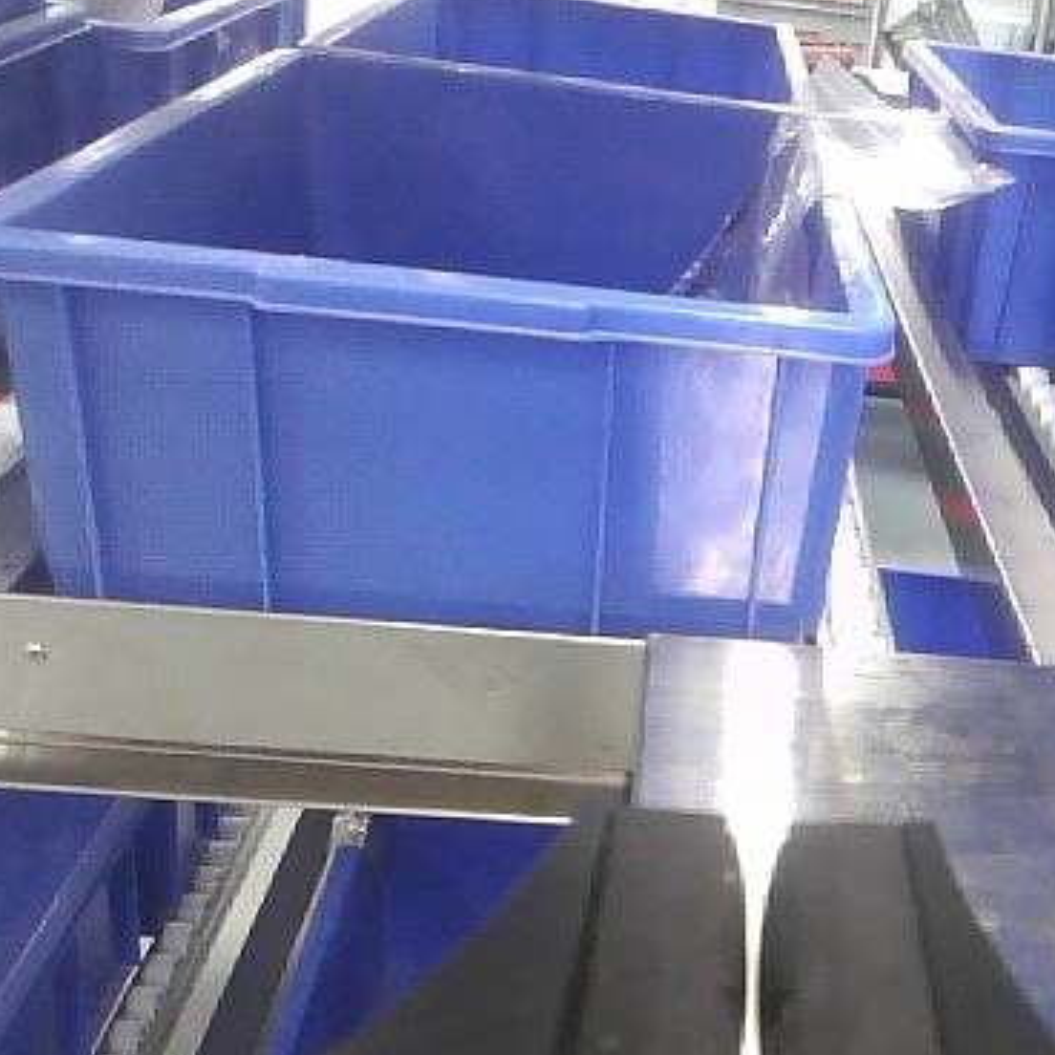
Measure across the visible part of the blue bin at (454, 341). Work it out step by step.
Real size ≈ 31.9 cm
Edges: (7, 310), (868, 371)
Size in pixels = √((868 - 7)² + (371 - 310)²) = 863 px
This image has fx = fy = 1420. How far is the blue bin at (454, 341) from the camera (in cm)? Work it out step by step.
Distance from the camera = focal length · real size / size in pixels = 1420 · 31.9 / 863 = 52.5 cm
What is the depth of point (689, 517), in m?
0.580
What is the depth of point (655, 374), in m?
0.545
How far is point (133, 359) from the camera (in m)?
0.532
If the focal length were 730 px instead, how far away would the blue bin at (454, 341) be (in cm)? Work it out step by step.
Distance from the camera = focal length · real size / size in pixels = 730 · 31.9 / 863 = 27.0 cm
